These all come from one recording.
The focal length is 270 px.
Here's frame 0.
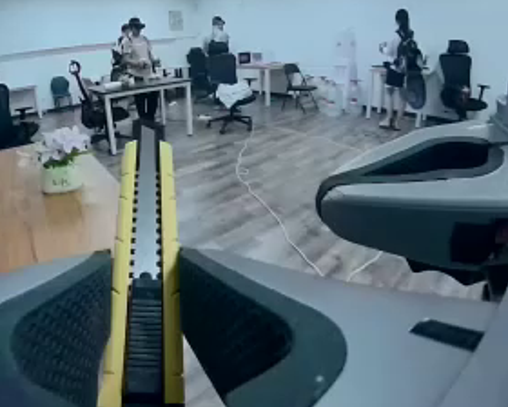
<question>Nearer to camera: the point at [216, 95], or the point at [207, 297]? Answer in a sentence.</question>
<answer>Between the point at [216, 95] and the point at [207, 297], the one that comes first in depth is the point at [207, 297].</answer>
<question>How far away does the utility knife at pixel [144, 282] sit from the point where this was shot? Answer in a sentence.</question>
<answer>The utility knife at pixel [144, 282] is at a depth of 0.10 metres.</answer>
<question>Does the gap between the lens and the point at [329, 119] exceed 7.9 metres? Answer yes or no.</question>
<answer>no</answer>
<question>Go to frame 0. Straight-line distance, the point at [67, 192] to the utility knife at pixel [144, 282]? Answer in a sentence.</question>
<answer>In the real scene, the point at [67, 192] and the utility knife at pixel [144, 282] are separated by 0.72 metres, point to point.</answer>
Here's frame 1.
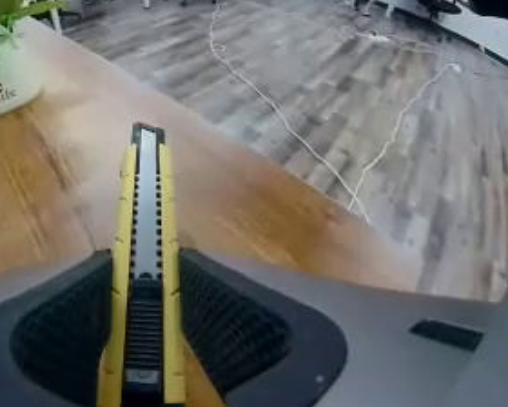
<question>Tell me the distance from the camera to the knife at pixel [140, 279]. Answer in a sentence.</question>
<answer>The knife at pixel [140, 279] appears at a camera distance of 0.11 metres.</answer>
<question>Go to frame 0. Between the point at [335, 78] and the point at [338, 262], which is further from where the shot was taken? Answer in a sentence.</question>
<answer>Of the point at [338, 262] and the point at [335, 78], the one sitting further away is the point at [335, 78].</answer>
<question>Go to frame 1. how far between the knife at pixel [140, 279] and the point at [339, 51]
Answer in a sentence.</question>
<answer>Measured in 3D, the distance from the knife at pixel [140, 279] to the point at [339, 51] is 2.70 metres.</answer>
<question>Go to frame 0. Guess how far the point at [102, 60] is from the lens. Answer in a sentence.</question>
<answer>Measured from the camera, the point at [102, 60] is 4.76 metres away.</answer>
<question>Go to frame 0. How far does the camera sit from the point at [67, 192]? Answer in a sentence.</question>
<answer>The camera is separated from the point at [67, 192] by 0.65 metres.</answer>
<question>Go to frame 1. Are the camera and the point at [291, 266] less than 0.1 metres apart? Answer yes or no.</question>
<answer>no</answer>
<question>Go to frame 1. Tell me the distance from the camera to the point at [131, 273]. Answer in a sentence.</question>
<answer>The point at [131, 273] has a depth from the camera of 0.11 metres.</answer>
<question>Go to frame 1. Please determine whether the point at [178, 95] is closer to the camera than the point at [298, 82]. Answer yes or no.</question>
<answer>yes</answer>
